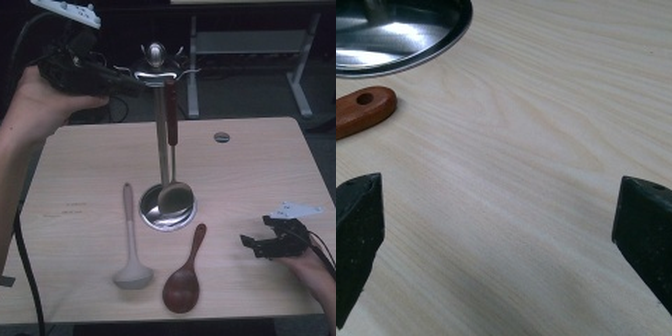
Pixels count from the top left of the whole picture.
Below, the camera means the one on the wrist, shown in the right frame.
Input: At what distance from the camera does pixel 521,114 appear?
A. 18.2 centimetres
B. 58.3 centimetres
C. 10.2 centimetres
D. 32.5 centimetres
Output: A
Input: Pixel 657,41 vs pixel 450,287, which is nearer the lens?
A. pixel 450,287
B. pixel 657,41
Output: A
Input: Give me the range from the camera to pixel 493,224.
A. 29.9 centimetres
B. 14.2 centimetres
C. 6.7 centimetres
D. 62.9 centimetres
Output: B
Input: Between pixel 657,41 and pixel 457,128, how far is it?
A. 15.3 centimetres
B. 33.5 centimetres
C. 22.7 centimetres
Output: A
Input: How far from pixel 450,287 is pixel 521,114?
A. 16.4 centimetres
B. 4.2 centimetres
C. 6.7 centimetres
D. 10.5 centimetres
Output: D
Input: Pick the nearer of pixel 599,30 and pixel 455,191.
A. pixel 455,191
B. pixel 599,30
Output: A
